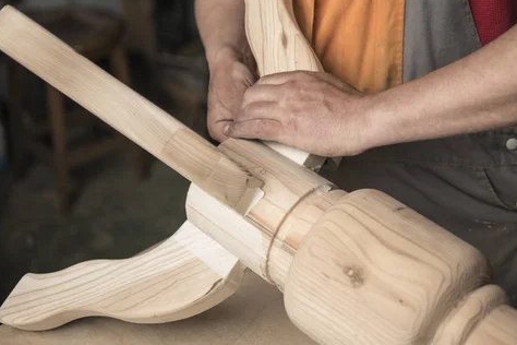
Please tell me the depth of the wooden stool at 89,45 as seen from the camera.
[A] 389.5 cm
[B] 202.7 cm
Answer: B
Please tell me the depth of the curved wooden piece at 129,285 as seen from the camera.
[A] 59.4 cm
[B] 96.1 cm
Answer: B
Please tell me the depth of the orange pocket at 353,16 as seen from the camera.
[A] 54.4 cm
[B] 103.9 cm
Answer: B
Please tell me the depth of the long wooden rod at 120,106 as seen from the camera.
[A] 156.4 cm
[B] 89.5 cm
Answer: B
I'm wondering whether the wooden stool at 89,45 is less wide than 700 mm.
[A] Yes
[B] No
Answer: A
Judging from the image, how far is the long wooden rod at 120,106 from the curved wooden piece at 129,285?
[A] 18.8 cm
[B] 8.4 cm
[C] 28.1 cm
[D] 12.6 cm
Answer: A
